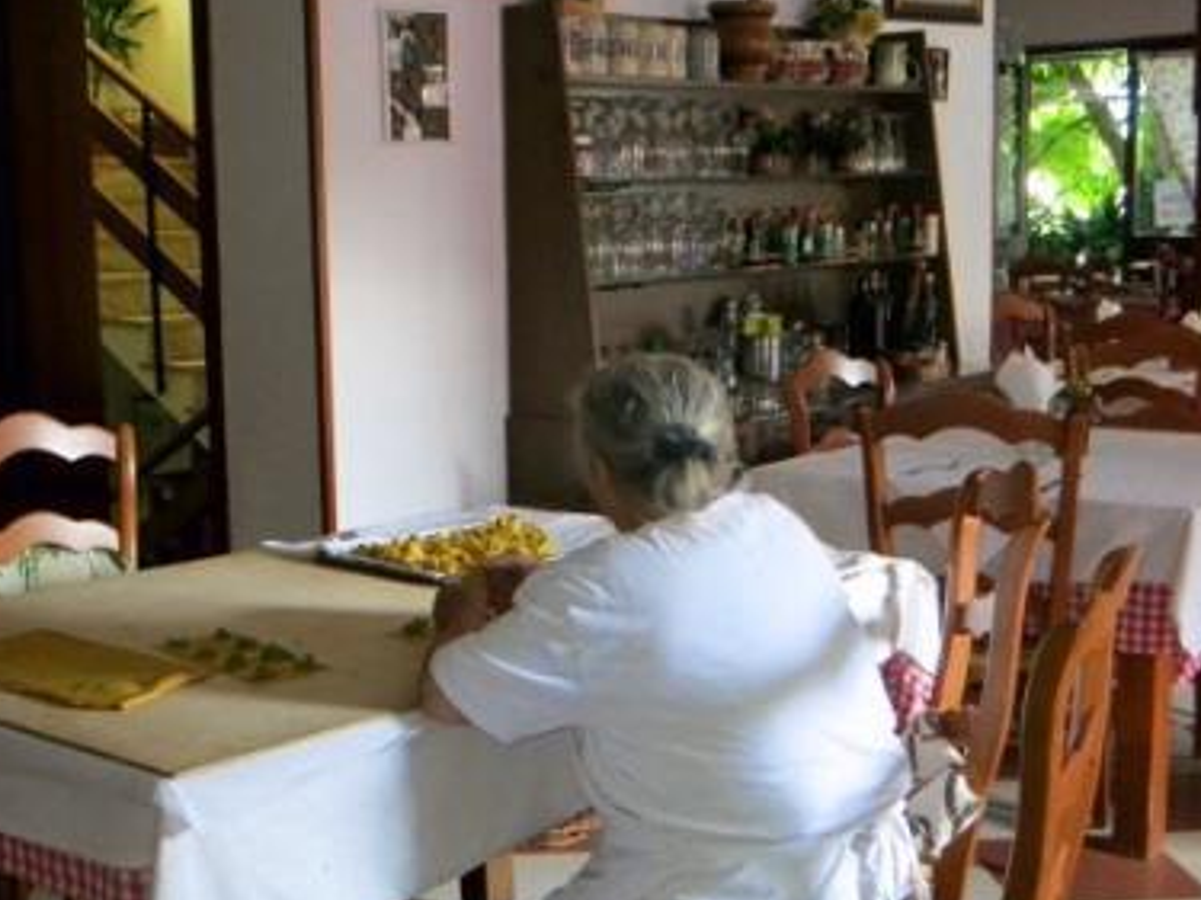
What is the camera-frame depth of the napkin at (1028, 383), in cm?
391.2
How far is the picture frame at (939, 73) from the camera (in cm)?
600.0
